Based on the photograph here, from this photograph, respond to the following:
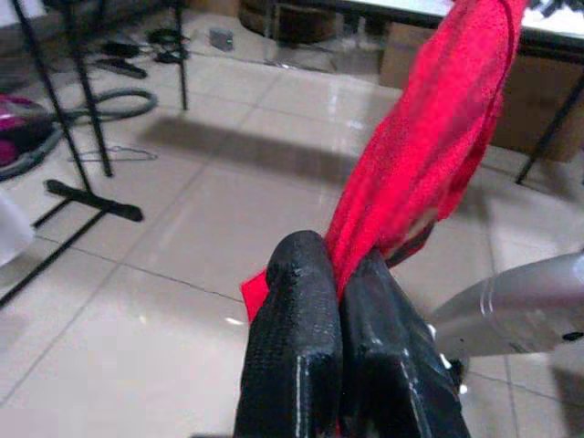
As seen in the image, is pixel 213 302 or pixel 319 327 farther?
pixel 213 302

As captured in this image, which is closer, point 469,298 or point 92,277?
point 469,298

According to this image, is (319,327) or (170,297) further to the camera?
(170,297)

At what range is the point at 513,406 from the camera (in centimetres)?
89.3

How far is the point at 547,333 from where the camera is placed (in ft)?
1.414

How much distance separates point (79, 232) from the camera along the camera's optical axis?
3.785ft

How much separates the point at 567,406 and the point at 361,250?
1.161m

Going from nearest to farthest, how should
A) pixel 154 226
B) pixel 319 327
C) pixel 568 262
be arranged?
pixel 319 327 < pixel 568 262 < pixel 154 226

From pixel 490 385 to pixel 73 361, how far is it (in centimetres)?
102.2

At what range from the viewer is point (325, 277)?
0.069 metres

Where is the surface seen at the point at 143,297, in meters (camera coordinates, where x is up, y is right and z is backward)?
(-0.215, -0.404, -1.012)

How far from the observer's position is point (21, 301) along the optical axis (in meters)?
0.978

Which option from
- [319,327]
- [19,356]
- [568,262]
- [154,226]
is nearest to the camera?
[319,327]

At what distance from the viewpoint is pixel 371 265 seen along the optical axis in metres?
0.075

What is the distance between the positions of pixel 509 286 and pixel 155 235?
100.3 centimetres

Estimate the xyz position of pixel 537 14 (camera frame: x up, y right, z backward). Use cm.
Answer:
(39.9, 47.7, -71.6)

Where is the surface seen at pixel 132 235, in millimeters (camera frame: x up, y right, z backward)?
(-53, -501, -1169)

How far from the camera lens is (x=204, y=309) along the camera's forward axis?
99.8 centimetres

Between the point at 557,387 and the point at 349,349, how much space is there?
1.178 m

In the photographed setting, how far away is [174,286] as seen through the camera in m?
1.045

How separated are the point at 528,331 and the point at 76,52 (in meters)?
1.263

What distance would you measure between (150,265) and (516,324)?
0.939 metres

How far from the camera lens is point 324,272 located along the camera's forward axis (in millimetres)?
70
